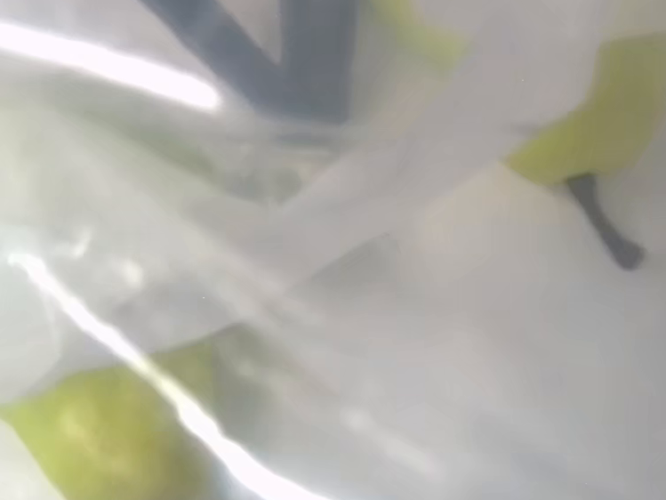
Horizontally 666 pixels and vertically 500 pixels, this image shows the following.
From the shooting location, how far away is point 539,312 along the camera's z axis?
145 millimetres

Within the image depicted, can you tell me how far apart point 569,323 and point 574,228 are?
0.021m

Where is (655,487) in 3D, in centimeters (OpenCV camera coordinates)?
(5.6, 4.0, 13.0)

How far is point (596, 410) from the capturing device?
5.34 inches

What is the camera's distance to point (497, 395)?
139 mm

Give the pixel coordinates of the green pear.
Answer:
(109, 453)

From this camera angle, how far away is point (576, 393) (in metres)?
0.138

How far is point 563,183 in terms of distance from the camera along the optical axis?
157mm

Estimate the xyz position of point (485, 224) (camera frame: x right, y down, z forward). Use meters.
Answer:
(0.033, -0.006, 0.156)

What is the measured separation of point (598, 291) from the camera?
0.477 ft

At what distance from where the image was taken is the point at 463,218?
15.8 cm

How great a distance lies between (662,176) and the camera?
154mm
